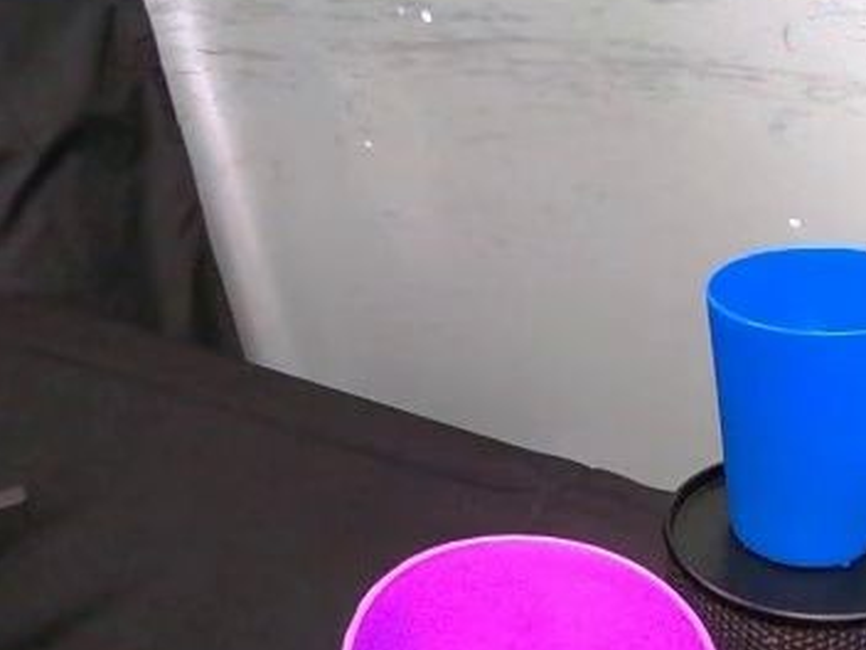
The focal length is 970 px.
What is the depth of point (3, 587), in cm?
47.6
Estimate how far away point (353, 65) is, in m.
0.88
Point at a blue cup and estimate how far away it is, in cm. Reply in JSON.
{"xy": [805, 446], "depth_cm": 26.7}
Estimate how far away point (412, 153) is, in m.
0.88
